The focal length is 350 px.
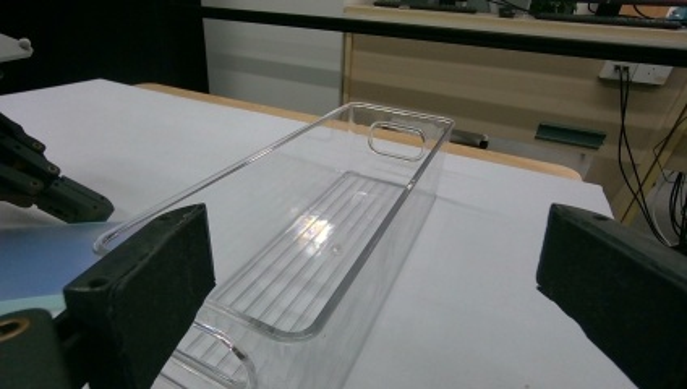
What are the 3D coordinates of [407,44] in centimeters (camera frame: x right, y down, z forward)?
(25.3, -58.3, 136.7)

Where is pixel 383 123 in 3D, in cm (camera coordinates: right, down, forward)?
(3.7, -6.4, 32.2)

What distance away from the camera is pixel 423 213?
0.879ft

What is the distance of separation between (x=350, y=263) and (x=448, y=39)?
976 mm

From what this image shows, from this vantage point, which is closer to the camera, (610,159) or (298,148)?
(298,148)

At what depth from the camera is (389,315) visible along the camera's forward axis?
204mm

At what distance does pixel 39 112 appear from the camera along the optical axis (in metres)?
0.472

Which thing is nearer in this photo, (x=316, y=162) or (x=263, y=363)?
(x=263, y=363)

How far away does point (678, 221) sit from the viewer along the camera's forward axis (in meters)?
1.292

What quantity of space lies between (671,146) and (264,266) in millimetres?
1478

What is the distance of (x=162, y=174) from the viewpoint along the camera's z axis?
34.0 centimetres

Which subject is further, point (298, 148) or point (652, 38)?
point (652, 38)

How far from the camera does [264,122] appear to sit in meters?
0.490

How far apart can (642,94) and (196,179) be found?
1.393 meters

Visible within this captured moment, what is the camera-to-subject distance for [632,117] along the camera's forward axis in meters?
1.164

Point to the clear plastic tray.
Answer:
[341, 226]

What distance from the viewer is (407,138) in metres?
0.526

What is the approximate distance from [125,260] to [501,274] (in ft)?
0.768
